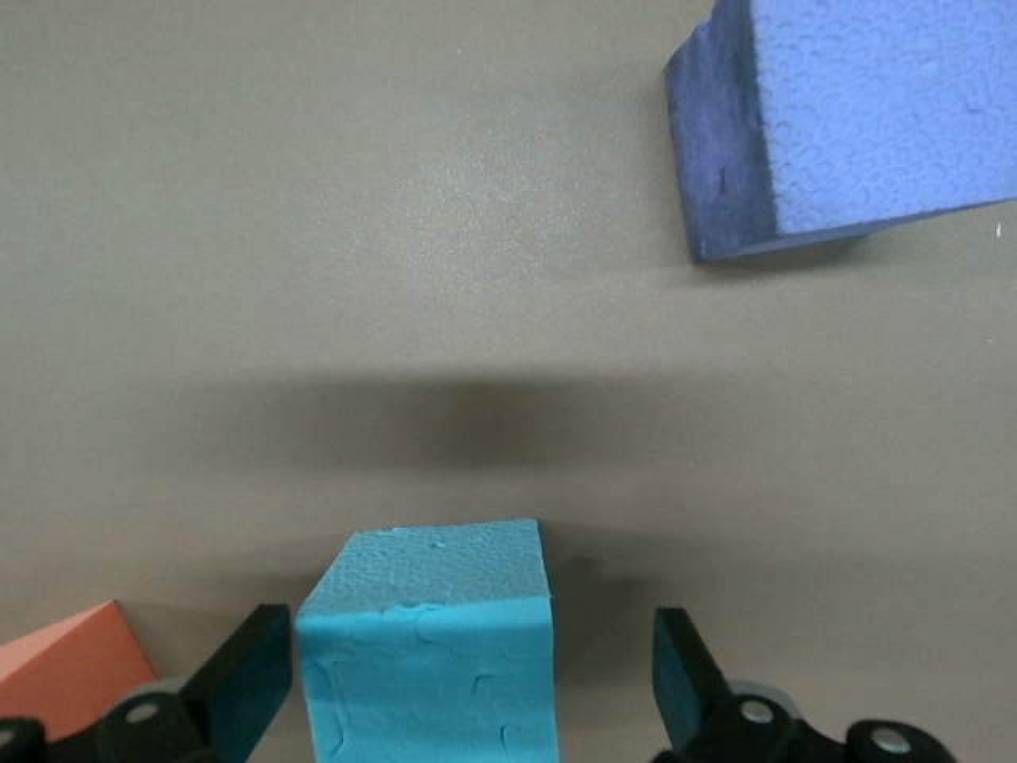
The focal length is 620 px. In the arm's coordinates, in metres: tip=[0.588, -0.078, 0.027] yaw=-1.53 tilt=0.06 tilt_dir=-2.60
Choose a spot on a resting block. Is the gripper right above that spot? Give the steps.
Resting block: at (835, 118)
Where the gripper would land: (474, 621)
Gap right in the picture ≈ 0.082 m
Gap up in the picture ≈ 0.122 m
Picture right, in the arm's axes = (cos(yaw), sin(yaw)) = (cos(-1.53), sin(-1.53)) = (0.041, -0.999)
Picture up, in the arm's axes = (-sin(yaw), cos(yaw)) = (0.999, 0.041)
Move = gap right · picture right + gap up · picture up = 0.082 · (0.041, -0.999) + 0.122 · (0.999, 0.041) = (0.125, -0.077) m
Goal = tip + move = (0.588, -0.078) + (0.125, -0.077) = (0.713, -0.155) m
Distance to move = √(0.125² + (-0.077)²) = 0.147 m
Lined up (within 0.02 m)? 0.147 ≥ 0.02, so no
